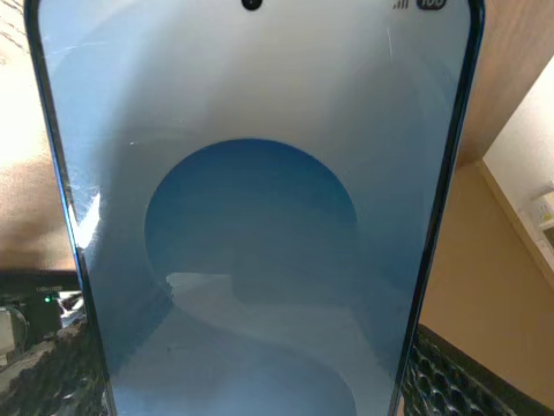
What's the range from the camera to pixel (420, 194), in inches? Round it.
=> It's about 3 in away.
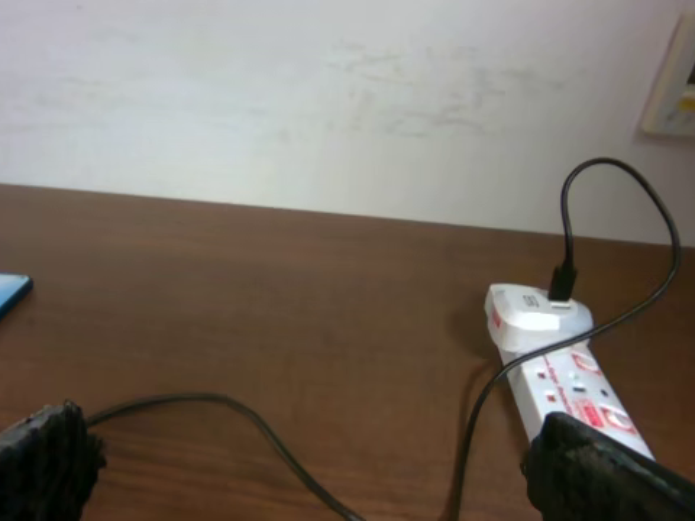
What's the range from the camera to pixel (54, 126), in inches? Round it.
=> It's about 23 in away.
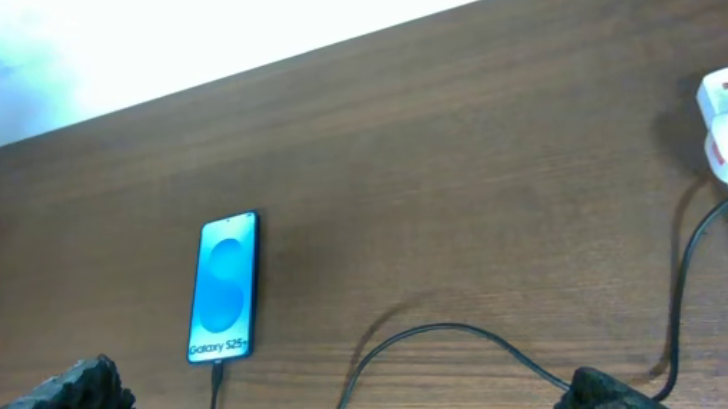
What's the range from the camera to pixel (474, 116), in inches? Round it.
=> It's about 19 in away.
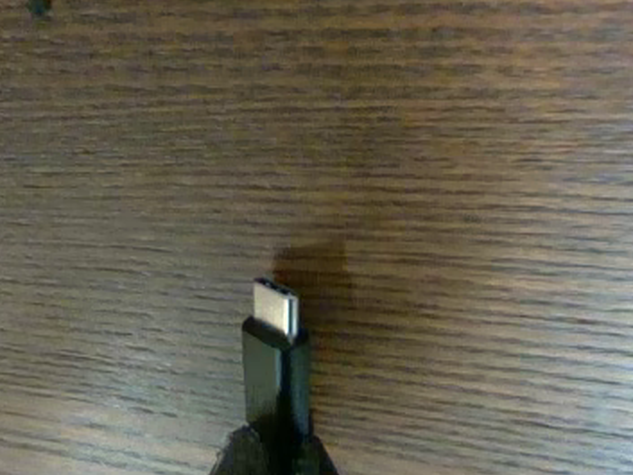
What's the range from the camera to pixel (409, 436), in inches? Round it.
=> It's about 4 in away.
